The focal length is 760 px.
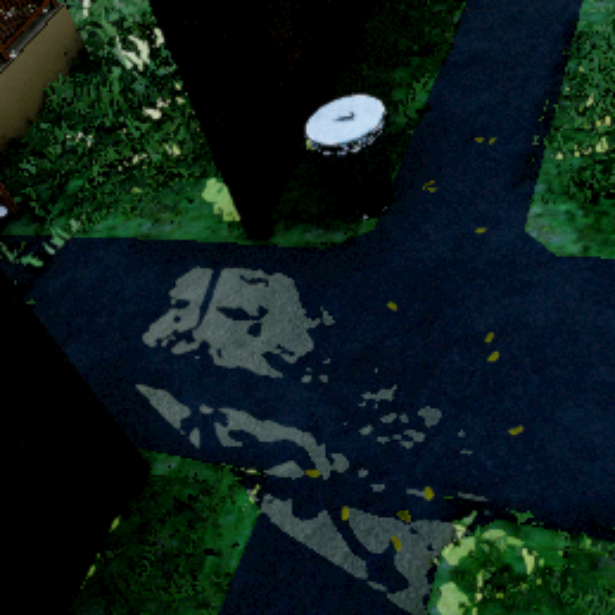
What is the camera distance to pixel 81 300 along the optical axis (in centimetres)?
717

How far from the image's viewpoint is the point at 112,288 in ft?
23.5

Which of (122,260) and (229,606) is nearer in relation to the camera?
(229,606)

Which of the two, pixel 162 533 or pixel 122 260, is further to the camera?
pixel 122 260

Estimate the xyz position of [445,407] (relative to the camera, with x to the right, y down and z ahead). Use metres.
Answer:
(0.94, 0.71, 5.39)

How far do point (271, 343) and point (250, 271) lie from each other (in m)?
0.92

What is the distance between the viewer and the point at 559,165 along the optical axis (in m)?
6.77

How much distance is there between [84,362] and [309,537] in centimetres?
278

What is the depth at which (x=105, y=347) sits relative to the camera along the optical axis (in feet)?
21.7

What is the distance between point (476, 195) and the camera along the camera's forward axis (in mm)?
6851

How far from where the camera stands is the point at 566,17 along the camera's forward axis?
8.40 m

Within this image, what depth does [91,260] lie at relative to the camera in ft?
24.9

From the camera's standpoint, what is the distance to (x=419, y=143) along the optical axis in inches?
299

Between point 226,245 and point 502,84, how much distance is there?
3.16 meters

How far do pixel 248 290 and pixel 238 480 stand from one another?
1935mm

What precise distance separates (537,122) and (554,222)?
1.36 m

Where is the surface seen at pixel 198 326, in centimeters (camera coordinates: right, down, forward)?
(-97, 18, 654)

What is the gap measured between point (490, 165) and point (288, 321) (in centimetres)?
235

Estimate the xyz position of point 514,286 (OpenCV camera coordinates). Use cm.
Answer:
(154, -14, 601)

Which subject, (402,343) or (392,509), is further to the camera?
(402,343)

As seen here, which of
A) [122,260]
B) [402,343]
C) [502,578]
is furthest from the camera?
[122,260]

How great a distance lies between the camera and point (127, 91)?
9.93 metres

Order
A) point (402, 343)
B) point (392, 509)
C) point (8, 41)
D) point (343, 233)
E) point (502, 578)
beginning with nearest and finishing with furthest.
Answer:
1. point (502, 578)
2. point (392, 509)
3. point (402, 343)
4. point (343, 233)
5. point (8, 41)
